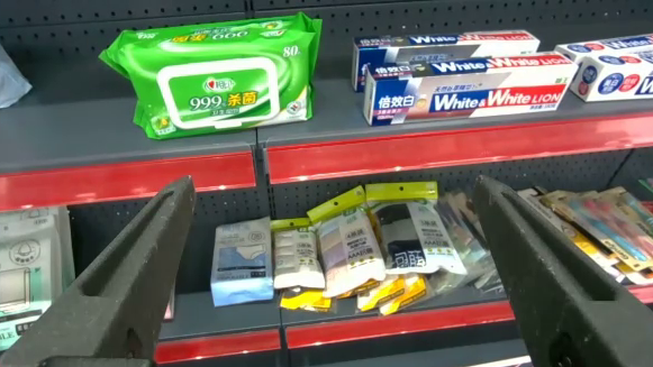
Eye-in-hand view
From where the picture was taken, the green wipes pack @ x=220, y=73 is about 37 cm away.
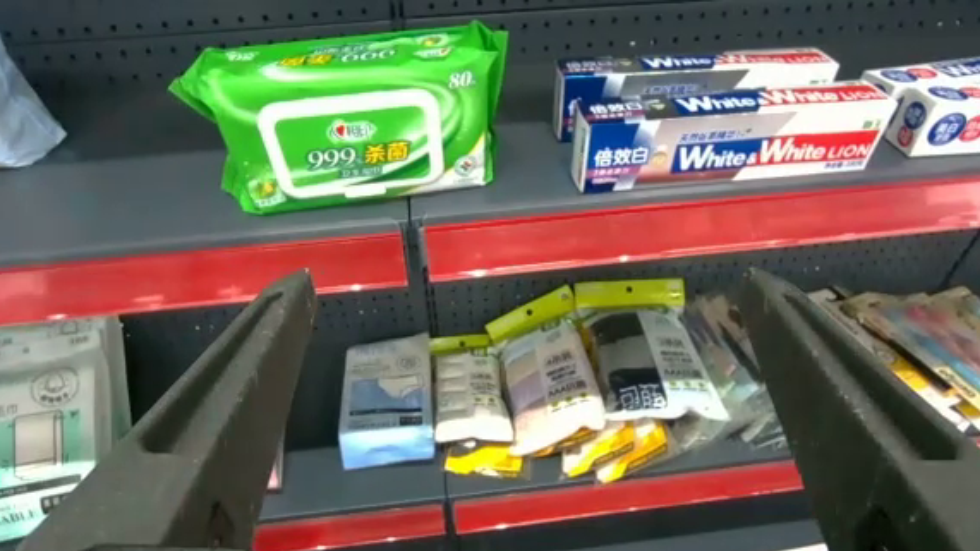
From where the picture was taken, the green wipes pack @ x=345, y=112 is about 37 cm away.
